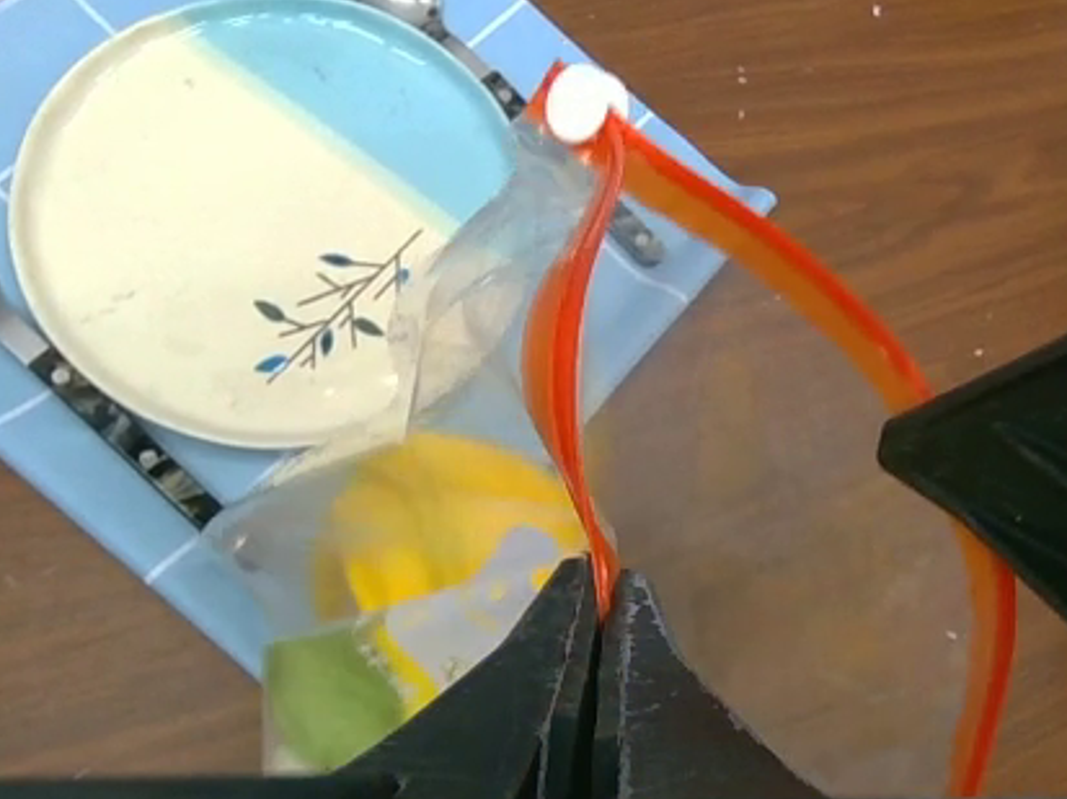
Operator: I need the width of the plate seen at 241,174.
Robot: About 158mm, judging by the image.
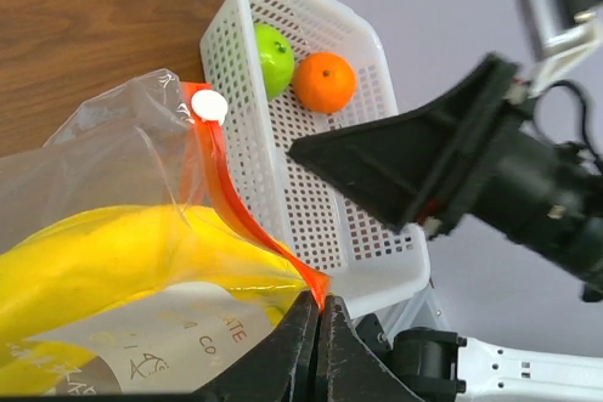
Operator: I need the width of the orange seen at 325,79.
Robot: About 73mm, judging by the image.
